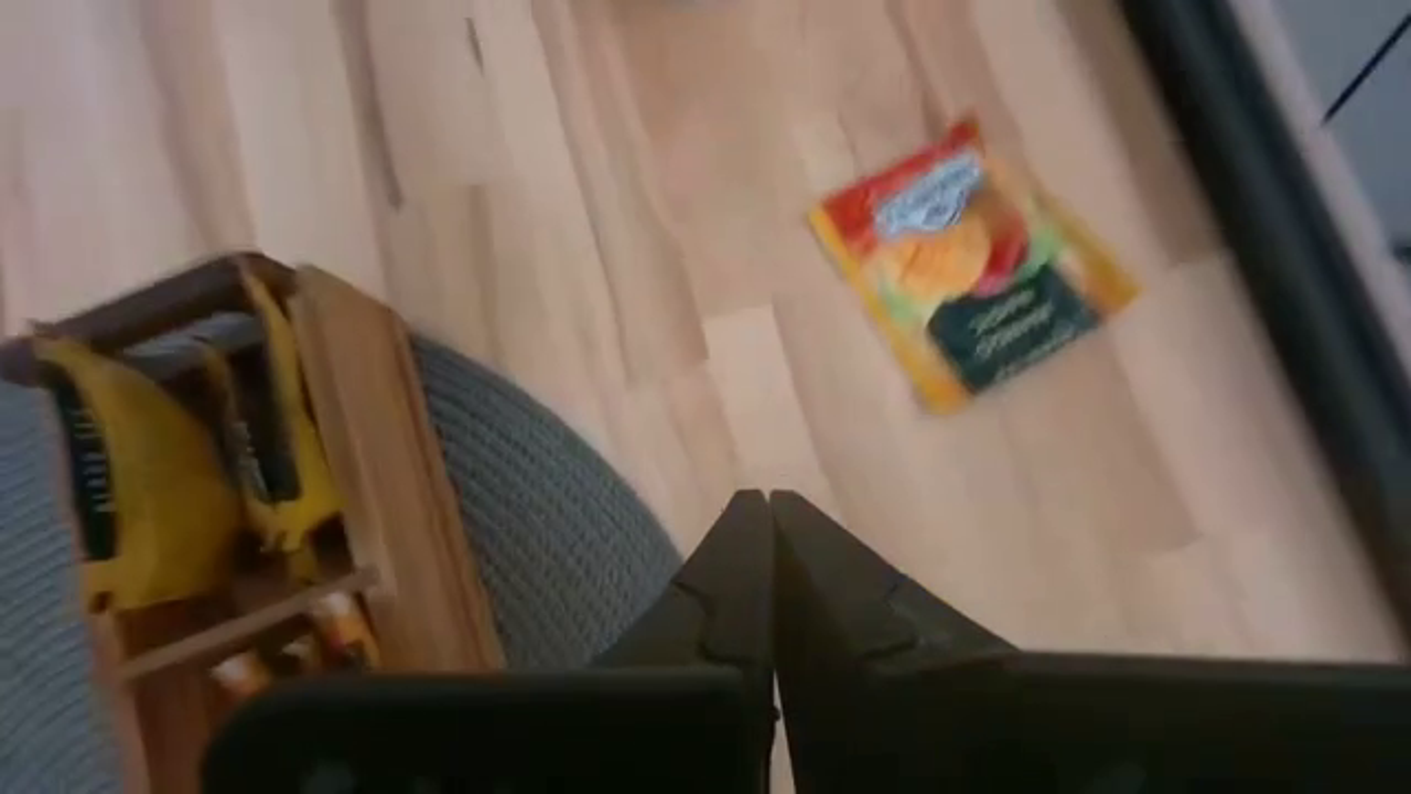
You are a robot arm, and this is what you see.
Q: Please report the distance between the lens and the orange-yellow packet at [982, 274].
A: 21.0 centimetres.
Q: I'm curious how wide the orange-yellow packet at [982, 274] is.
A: 6.2 centimetres.
